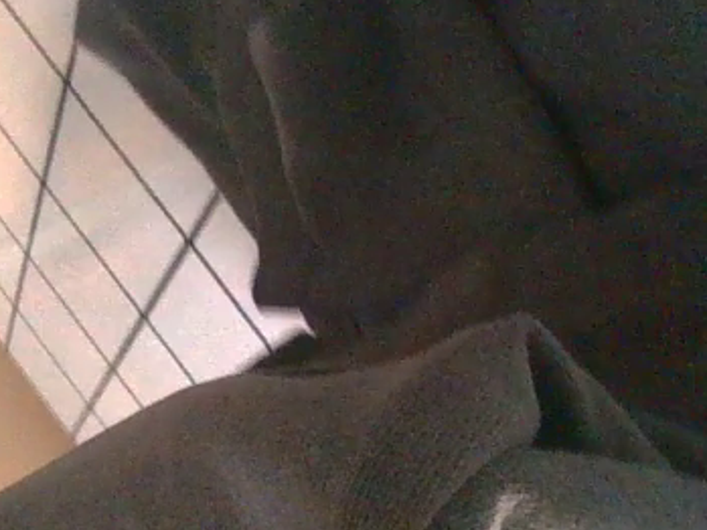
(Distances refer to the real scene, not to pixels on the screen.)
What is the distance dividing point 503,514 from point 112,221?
391mm

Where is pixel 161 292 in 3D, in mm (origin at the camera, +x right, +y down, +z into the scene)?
(-104, 15, 434)

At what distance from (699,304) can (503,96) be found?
0.192 feet

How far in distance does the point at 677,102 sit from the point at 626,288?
0.122 ft

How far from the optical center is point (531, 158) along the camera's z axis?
0.568 ft

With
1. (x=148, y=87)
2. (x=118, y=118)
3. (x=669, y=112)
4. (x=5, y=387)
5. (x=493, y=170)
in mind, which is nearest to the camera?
(x=669, y=112)

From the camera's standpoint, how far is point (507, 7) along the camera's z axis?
0.165 meters

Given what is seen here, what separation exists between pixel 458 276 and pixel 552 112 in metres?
0.043

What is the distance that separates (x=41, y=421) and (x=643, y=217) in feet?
2.325

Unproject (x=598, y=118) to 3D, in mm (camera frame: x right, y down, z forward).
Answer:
(50, -30, 164)

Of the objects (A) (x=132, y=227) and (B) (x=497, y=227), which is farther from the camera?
(A) (x=132, y=227)

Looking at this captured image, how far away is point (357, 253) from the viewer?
0.210 metres

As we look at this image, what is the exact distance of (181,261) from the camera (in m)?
0.403

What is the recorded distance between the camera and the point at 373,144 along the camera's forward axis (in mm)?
194

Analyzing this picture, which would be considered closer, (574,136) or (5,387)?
(574,136)

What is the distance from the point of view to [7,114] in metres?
0.462

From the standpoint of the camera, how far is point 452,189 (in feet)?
0.610

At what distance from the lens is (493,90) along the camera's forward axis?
0.173 metres

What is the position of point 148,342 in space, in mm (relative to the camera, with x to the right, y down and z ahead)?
(-124, 48, 482)

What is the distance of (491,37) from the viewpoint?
170 millimetres

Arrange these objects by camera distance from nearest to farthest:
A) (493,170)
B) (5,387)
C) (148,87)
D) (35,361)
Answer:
(493,170)
(148,87)
(35,361)
(5,387)
